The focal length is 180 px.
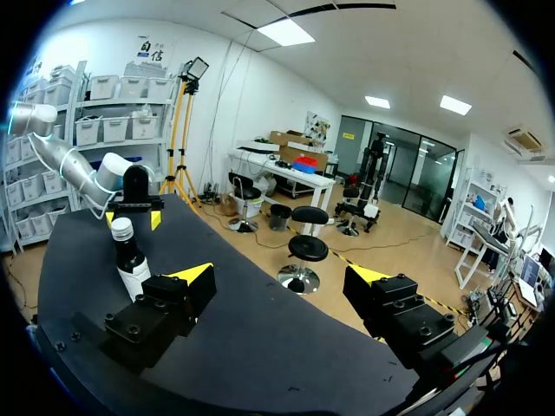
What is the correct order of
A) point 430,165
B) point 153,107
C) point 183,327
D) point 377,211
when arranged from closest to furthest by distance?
point 183,327 < point 153,107 < point 377,211 < point 430,165

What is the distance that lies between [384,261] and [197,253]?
2.061 m

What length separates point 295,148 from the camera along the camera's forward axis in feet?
9.573

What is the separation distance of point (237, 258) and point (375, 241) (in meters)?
2.304

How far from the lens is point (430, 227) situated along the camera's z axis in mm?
3086

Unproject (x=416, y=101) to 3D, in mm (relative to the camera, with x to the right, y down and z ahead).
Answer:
(2441, -1912, 2231)

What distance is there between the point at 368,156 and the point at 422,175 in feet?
7.783

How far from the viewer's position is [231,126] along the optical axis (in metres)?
2.472

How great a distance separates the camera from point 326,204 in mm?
2119

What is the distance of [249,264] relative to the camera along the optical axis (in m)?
0.484

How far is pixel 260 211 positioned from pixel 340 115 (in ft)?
12.668

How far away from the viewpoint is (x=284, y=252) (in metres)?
1.790

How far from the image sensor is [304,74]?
2.837 m

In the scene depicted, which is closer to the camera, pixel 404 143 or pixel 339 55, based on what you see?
pixel 339 55

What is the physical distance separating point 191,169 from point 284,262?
1.768m

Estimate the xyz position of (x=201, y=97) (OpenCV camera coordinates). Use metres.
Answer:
(-1.059, -1.435, 1.914)

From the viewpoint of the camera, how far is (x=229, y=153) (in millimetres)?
2384

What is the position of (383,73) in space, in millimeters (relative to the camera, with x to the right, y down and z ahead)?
(1512, -1996, 1863)

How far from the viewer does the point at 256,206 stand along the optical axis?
2288 mm

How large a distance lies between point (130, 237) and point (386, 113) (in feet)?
16.629

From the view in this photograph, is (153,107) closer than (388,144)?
Yes

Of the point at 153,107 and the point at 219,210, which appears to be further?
the point at 219,210

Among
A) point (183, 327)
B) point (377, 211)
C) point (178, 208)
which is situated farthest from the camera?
point (377, 211)
